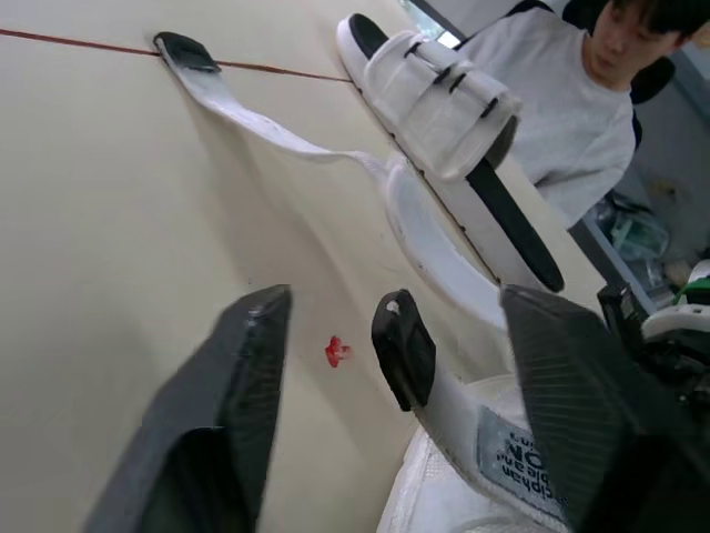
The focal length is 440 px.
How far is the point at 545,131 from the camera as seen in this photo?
3.153ft

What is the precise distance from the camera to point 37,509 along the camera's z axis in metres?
0.08

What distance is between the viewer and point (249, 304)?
93mm

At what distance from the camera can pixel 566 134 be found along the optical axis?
962 millimetres

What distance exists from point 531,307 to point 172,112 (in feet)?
0.48

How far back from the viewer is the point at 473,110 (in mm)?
290

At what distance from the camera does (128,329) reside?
0.11 m

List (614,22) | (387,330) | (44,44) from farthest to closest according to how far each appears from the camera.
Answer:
(614,22)
(44,44)
(387,330)

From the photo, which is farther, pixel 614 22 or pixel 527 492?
pixel 614 22

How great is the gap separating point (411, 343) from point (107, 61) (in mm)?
147

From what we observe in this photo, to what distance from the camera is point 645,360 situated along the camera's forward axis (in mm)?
205

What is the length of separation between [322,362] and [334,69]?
0.23 m

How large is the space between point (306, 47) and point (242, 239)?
0.20m

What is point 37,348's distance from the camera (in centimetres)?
9.2

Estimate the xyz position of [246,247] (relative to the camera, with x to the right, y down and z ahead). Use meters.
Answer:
(-0.039, -0.006, 0.155)

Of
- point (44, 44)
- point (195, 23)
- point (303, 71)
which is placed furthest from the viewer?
point (303, 71)

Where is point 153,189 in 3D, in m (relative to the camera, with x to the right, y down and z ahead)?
(-0.065, -0.024, 0.138)

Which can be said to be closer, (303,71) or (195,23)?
(195,23)

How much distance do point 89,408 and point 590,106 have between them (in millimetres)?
1106

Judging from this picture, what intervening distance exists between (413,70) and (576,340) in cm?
26.4

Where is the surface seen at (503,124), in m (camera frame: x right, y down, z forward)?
(0.098, -0.094, 0.292)

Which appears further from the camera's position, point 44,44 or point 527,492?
point 44,44

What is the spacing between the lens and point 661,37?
819 mm
